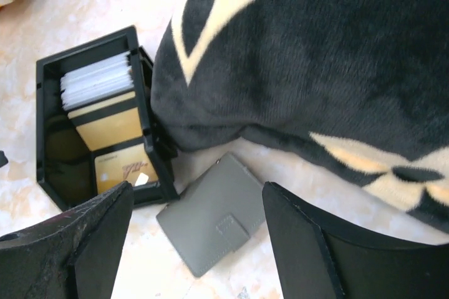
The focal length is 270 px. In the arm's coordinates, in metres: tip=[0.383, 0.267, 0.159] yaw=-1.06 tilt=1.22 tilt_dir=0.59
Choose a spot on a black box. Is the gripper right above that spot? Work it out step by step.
Black box: at (65, 156)
Where the gripper would land: (227, 213)
Error right in the image ~ -0.167 m
Error up in the image ~ 0.059 m
Image right, in the arm's axes = (cos(yaw), sin(yaw)) = (cos(-1.06), sin(-1.06)) = (0.489, -0.872)
Image up, in the arm's axes = (-sin(yaw), cos(yaw)) = (0.872, 0.489)
Move = error right * image right + error up * image up = -0.167 * (0.489, -0.872) + 0.059 * (0.872, 0.489) = (-0.030, 0.174) m
New position = tip + move = (0.383, 0.267) + (-0.030, 0.174) = (0.353, 0.441) m
Length of the move = sqrt((-0.030)**2 + 0.174**2) = 0.177 m
Lined up (within 0.02 m)? 0.177 >= 0.02, so no
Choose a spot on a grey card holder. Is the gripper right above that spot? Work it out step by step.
Grey card holder: at (210, 221)
Where the gripper would land: (227, 213)
Error right in the image ~ -0.016 m
Error up in the image ~ -0.007 m
Image right, in the arm's axes = (cos(yaw), sin(yaw)) = (cos(-1.06), sin(-1.06)) = (0.489, -0.872)
Image up, in the arm's axes = (-sin(yaw), cos(yaw)) = (0.872, 0.489)
Move = error right * image right + error up * image up = -0.016 * (0.489, -0.872) + (-0.007) * (0.872, 0.489) = (-0.014, 0.011) m
New position = tip + move = (0.383, 0.267) + (-0.014, 0.011) = (0.369, 0.278) m
Length of the move = sqrt((-0.014)**2 + 0.011**2) = 0.018 m
Lined up (within 0.02 m)? 0.018 < 0.02, so yes
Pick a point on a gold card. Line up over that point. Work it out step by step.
Gold card: at (115, 129)
Where the gripper would land: (227, 213)
Error right in the image ~ -0.130 m
Error up in the image ~ 0.101 m
Image right, in the arm's axes = (cos(yaw), sin(yaw)) = (cos(-1.06), sin(-1.06)) = (0.489, -0.872)
Image up, in the arm's axes = (-sin(yaw), cos(yaw)) = (0.872, 0.489)
Move = error right * image right + error up * image up = -0.130 * (0.489, -0.872) + 0.101 * (0.872, 0.489) = (0.025, 0.163) m
New position = tip + move = (0.383, 0.267) + (0.025, 0.163) = (0.408, 0.430) m
Length of the move = sqrt(0.025**2 + 0.163**2) = 0.165 m
Already lined up (within 0.02 m)? 0.165 >= 0.02, so no
